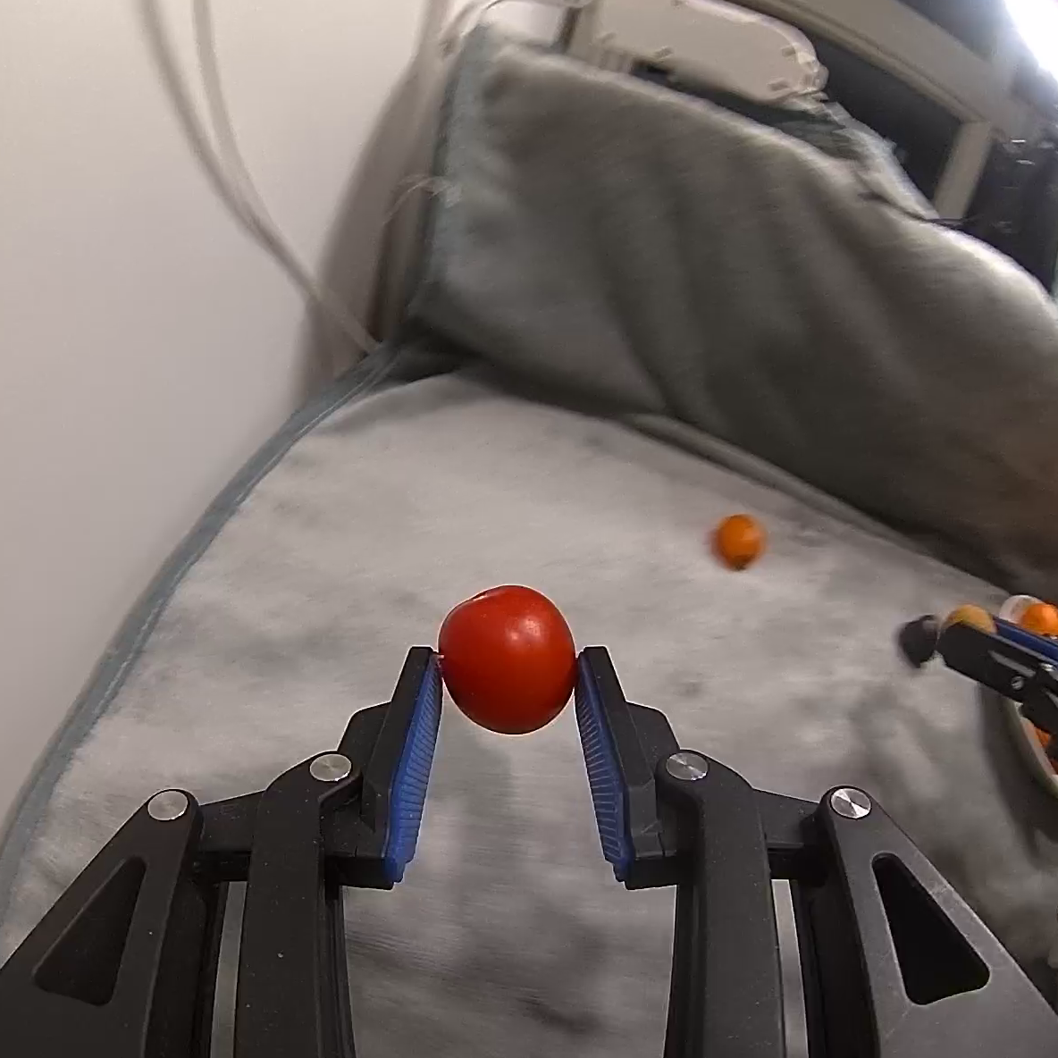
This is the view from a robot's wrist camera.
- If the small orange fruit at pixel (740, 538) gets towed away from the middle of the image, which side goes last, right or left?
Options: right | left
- left
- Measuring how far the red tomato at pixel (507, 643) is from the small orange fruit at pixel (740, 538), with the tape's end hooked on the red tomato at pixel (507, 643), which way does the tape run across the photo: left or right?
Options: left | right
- right
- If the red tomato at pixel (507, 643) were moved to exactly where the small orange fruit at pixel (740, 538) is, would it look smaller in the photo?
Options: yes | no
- yes
